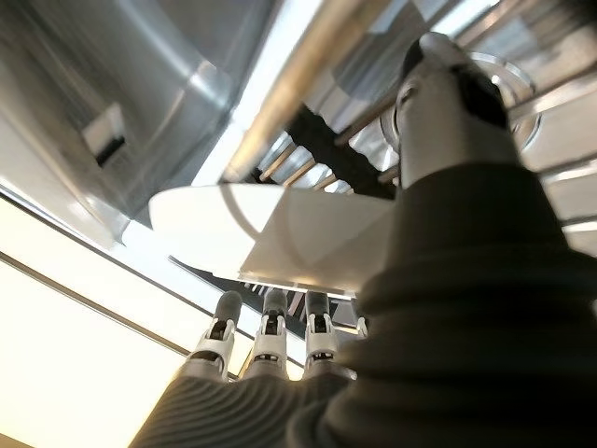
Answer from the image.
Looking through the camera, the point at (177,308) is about 40.6 centimetres away.
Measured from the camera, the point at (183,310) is 40.8 centimetres away.
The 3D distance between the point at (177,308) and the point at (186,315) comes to 1.5 centimetres.
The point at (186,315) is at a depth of 41.0 centimetres.
